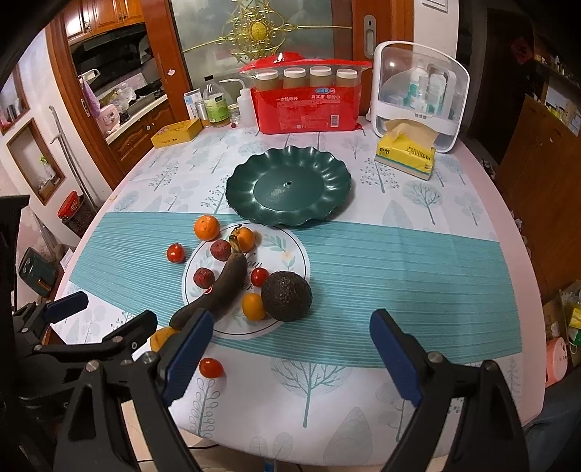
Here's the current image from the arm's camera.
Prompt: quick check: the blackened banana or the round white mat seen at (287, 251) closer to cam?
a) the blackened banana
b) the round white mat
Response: a

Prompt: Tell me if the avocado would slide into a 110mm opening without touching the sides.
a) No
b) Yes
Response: b

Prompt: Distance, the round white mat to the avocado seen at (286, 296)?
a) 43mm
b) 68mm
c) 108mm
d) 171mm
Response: c

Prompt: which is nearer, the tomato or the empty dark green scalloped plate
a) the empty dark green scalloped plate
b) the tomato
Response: b

